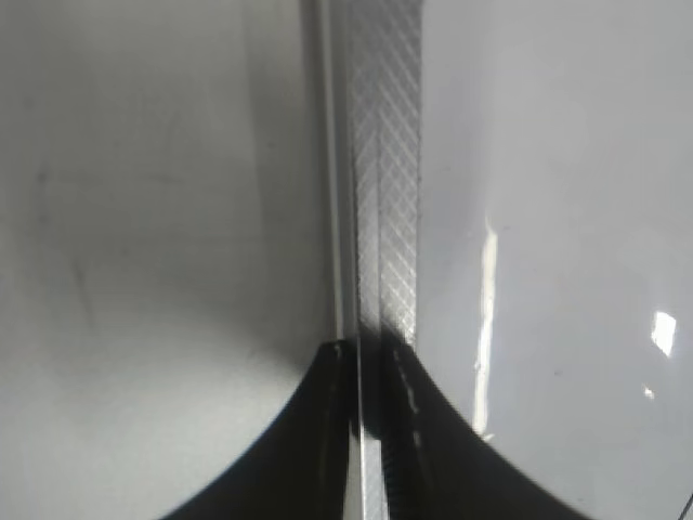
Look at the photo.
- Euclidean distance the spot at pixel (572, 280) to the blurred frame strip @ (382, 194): 2.5in
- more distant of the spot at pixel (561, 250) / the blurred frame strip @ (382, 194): the spot at pixel (561, 250)
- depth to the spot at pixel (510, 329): 5.6in
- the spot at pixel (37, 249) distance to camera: 3.8in
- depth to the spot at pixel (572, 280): 5.6in
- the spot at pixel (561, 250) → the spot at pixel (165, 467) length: 4.3in
